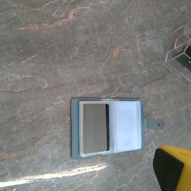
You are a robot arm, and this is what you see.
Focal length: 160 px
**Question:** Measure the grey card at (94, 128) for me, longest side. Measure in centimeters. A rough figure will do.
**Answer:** ~9cm.

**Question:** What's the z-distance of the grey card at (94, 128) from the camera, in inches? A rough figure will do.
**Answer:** ~11in.

